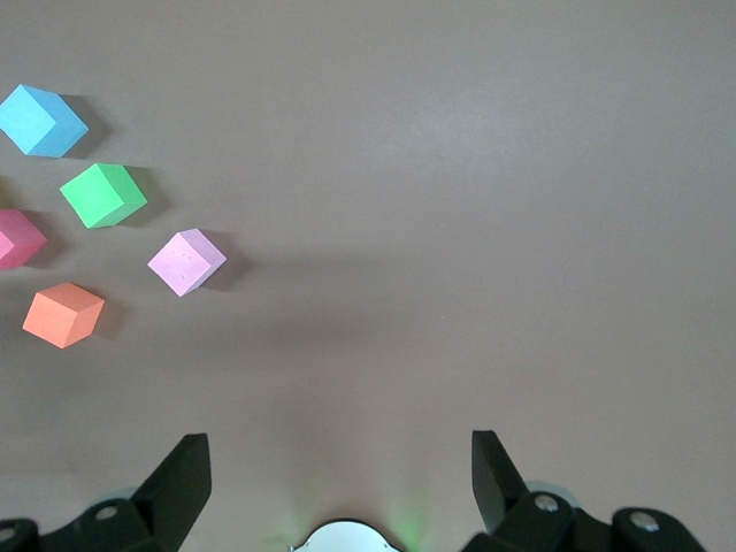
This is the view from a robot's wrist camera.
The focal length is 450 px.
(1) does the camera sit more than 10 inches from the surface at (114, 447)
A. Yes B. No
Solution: A.
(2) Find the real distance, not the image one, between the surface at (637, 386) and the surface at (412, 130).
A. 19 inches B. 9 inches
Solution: A.
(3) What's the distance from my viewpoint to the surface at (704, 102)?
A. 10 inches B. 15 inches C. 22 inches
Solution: C.
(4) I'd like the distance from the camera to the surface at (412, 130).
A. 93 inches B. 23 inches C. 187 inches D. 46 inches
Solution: B.
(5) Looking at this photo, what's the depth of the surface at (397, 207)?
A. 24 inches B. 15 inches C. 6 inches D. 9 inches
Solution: A.
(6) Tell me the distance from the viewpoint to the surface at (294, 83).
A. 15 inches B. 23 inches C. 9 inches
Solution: B.
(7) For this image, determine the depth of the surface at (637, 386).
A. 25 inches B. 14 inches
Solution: A.
